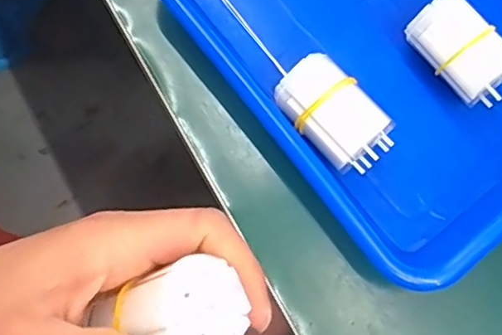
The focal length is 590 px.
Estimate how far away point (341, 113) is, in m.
0.303
